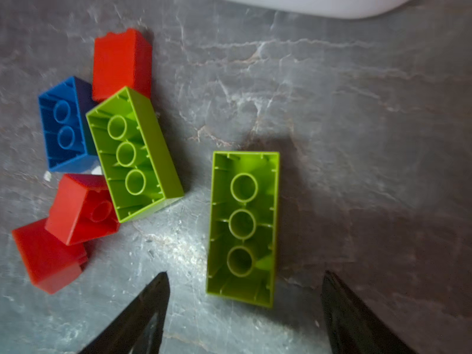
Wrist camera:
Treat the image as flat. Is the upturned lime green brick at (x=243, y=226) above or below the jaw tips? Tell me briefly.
The upturned lime green brick at (x=243, y=226) appears above the jaw tips in the image.
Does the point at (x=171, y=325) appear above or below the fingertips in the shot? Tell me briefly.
The point at (x=171, y=325) appears below the fingertips in the shot.
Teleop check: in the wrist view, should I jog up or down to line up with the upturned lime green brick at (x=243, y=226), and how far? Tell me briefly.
0.022 meters up.
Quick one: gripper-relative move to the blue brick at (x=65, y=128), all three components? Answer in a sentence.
It needs 0.108 meters left, 0.054 meters up and 0.061 meters forward.
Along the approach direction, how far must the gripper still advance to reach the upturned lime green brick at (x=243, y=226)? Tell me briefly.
0.013 meters ahead.
